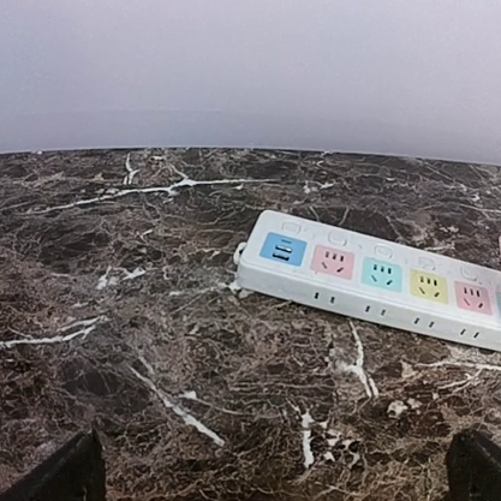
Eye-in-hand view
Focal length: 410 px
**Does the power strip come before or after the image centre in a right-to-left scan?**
Before.

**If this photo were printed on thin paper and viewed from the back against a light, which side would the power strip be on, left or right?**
Left.

